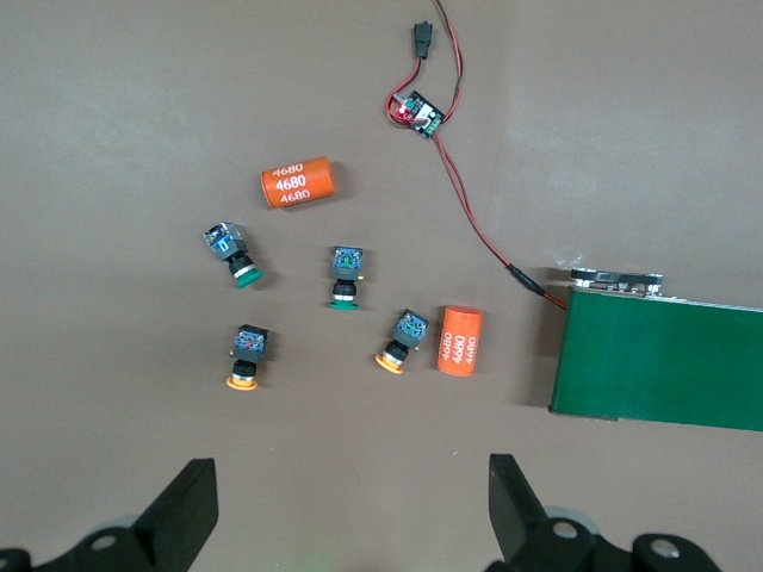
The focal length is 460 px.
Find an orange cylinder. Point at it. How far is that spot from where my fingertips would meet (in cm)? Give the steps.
Where the fingertips would meet: at (356, 465), depth: about 16.4 cm
Orange cylinder: at (303, 181), depth: about 53.5 cm
Ahead = object depth - fingertip depth = 53.5 - 16.4 = 37.1 cm
Right of the fingertips: about -8.5 cm
Down from the fingertips: about -18.9 cm
Total distance = sqrt(ahead^2 + right^2 + down^2) = sqrt(37.1^2 + (-8.5)^2 + (-18.9)^2) = 42.5 cm
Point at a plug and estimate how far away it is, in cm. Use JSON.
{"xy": [422, 30], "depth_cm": 53.3}
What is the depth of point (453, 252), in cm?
59.3
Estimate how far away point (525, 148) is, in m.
0.570
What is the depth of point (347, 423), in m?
0.633
